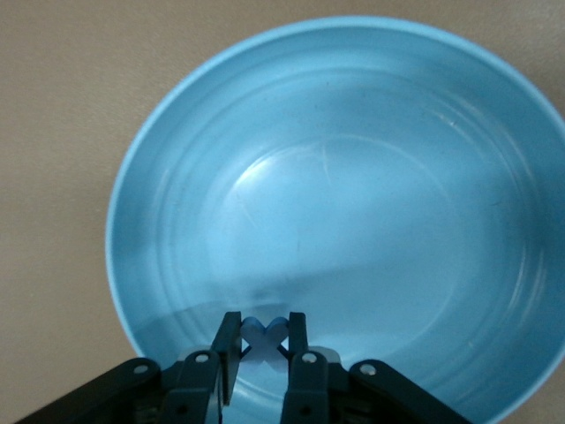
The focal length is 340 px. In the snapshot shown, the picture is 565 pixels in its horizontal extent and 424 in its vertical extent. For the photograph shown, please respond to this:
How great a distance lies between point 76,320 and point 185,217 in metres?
0.095

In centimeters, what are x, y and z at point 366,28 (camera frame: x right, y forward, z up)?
(2.8, 11.5, 6.3)

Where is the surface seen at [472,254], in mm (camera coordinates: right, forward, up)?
(86, 156, -18)

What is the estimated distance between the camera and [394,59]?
0.412 feet

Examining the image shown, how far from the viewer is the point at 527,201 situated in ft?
0.461

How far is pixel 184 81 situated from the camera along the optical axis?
0.124 m

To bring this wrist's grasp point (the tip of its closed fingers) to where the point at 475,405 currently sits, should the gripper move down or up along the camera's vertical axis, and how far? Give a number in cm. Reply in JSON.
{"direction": "down", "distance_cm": 2.7}

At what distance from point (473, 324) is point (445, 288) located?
0.023 metres

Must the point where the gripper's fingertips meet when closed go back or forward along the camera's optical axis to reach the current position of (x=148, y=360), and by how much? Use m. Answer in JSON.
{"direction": "back", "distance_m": 0.051}

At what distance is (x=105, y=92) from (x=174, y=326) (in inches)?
4.56

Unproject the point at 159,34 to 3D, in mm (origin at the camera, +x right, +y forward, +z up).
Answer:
(-54, 146, 78)

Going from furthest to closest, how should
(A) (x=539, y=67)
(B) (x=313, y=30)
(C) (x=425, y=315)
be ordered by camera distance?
(C) (x=425, y=315) → (A) (x=539, y=67) → (B) (x=313, y=30)

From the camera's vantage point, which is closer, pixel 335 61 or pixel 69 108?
pixel 335 61

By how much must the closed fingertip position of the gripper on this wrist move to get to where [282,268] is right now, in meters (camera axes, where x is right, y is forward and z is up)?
(0.009, 0.001, 0.037)

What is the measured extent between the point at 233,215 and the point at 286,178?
30 mm

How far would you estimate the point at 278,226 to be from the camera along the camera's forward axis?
16.0 centimetres

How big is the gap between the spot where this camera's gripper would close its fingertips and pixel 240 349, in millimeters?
12

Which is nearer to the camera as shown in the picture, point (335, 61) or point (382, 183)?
point (335, 61)

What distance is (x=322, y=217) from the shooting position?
0.157 metres

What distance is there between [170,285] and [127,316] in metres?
0.023

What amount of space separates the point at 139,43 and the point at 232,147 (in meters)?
0.060

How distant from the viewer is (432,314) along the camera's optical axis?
166 mm

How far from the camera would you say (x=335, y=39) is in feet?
0.397

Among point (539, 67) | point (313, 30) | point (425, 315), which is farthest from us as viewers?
point (425, 315)

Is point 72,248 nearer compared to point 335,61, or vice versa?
point 335,61

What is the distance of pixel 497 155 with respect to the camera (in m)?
0.138

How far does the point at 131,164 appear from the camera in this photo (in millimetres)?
136
